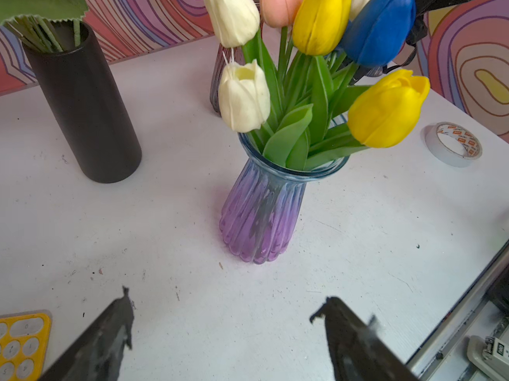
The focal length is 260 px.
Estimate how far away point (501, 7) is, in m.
0.531
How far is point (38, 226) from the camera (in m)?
0.378
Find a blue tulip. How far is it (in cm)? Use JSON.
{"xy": [379, 27], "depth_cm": 14.7}
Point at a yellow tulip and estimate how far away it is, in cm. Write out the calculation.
Location: (387, 108)
Edge pixels: (370, 87), (412, 129)
Size in pixels = √((412 - 370)² + (129 - 87)²) = 59 px
Actual size ≈ 3.1 cm
Distance from the camera = focal length · actual size / size in pixels = 260 · 3.1 / 59 = 13.7 cm
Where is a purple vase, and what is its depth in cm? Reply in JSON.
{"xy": [262, 215], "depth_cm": 28.8}
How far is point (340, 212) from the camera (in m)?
0.430
